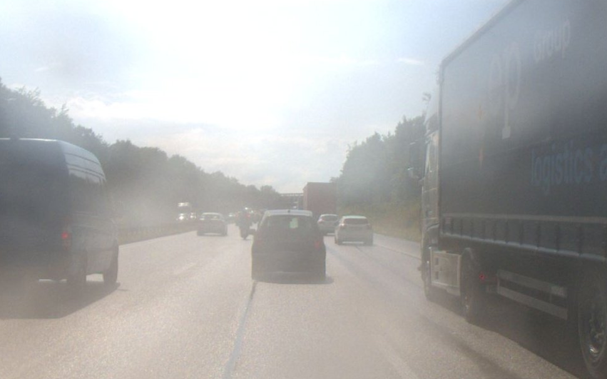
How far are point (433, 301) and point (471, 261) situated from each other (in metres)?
3.42

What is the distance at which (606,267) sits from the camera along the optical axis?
8.95 metres

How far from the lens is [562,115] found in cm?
1000

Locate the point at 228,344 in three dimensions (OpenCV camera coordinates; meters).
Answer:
(-0.89, 1.75, 11.97)

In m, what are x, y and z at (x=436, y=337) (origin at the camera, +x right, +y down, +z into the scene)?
(1.74, 1.84, 13.14)

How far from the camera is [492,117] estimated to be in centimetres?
1346

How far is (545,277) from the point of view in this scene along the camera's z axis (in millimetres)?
11593

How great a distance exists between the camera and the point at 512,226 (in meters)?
12.3

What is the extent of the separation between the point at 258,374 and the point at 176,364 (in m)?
0.94

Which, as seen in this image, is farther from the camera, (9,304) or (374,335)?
(9,304)

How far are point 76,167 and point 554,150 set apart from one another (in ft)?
32.3

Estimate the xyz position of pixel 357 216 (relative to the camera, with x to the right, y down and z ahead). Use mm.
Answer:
(2656, 1271, 50352)

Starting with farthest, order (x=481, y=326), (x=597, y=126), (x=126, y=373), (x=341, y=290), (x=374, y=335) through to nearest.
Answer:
(x=341, y=290) > (x=481, y=326) > (x=374, y=335) > (x=126, y=373) > (x=597, y=126)

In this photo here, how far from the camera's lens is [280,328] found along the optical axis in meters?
13.5

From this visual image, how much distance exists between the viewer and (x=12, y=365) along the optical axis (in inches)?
397

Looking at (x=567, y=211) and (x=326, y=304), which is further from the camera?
(x=326, y=304)

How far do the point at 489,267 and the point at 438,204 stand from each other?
12.9ft

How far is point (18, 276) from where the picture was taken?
52.2 feet

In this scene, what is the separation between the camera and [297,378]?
9.61 m

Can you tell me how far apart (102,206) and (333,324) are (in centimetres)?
710

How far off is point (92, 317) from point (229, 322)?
2165 mm

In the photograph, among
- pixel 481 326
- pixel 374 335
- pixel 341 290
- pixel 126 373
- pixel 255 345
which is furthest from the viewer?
pixel 341 290

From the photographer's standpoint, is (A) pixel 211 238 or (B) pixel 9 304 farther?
(A) pixel 211 238
